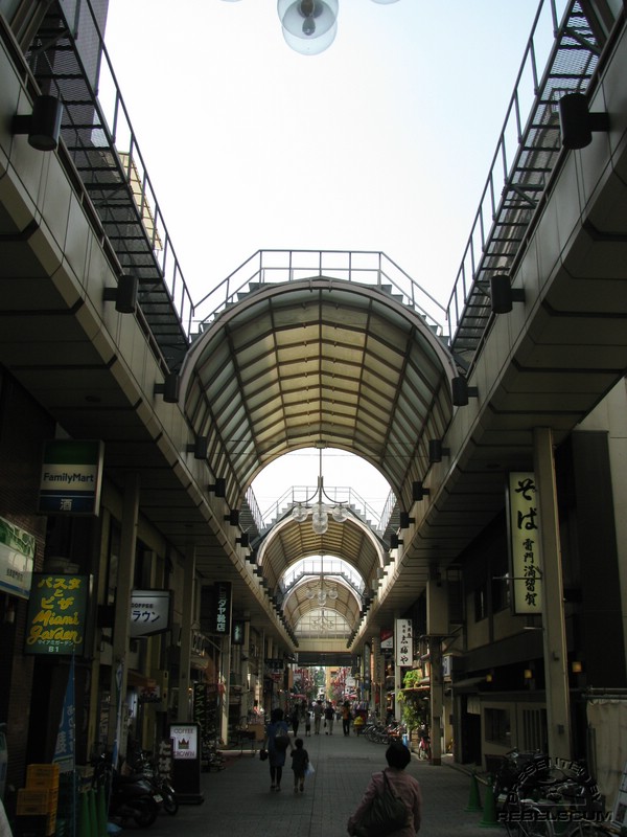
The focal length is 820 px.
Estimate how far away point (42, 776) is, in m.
10.133
